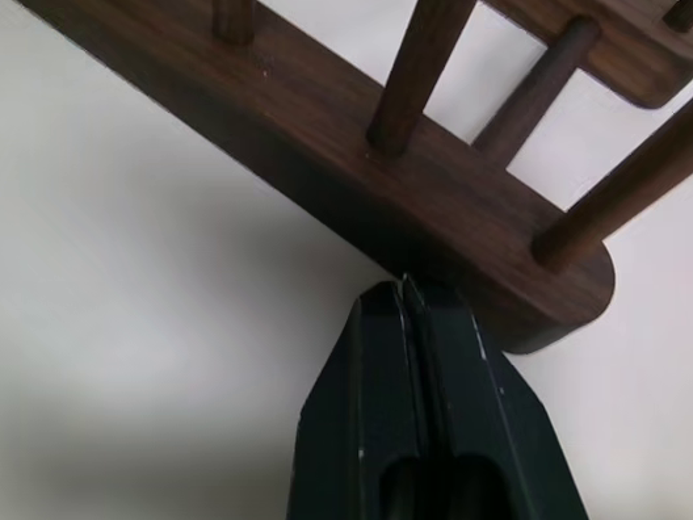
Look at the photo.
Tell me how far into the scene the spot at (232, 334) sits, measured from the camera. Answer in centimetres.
10.1 centimetres.
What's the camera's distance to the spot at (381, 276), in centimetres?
10.9 centimetres.
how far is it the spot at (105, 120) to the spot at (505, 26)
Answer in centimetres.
12.8 centimetres.
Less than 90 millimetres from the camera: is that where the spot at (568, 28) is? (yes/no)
No.
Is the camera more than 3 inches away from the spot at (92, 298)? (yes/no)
Yes.
